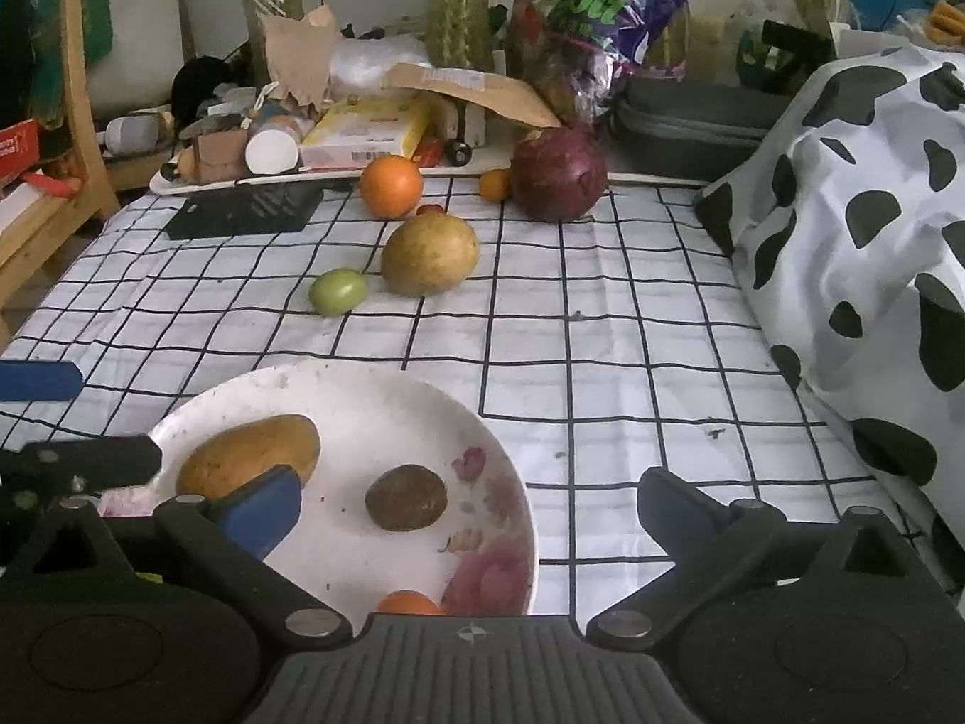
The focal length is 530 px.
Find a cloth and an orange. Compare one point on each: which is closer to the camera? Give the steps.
Cloth: pixel (592, 346), depth ≈ 30.9 cm
Orange: pixel (391, 186), depth ≈ 40.1 cm
Compare the depths: 30.9 < 40.1
Closer to the camera: cloth
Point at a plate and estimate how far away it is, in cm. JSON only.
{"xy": [364, 396], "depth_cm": 26.2}
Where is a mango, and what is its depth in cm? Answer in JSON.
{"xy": [249, 457], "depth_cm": 21.3}
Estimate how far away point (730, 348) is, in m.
0.302
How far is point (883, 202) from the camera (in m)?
0.274
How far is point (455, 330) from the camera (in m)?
0.327
